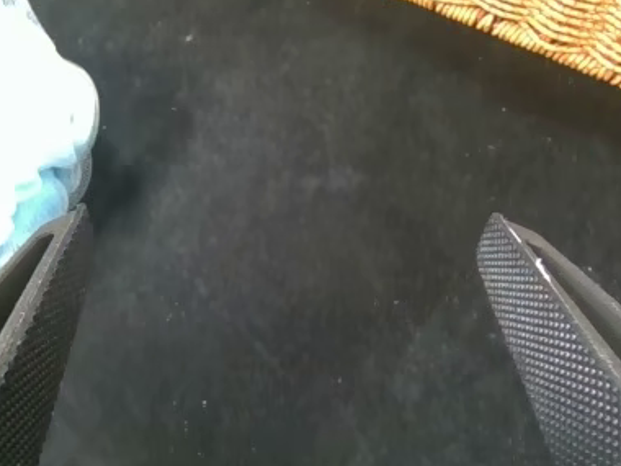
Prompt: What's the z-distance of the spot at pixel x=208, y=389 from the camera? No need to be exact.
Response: The depth is 9 in.

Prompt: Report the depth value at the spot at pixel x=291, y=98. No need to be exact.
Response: It's 11 in away.

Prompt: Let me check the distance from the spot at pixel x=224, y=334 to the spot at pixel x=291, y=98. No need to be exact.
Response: About 5 in apart.

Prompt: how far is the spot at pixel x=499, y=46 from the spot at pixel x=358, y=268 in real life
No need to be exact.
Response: 5 in or so.

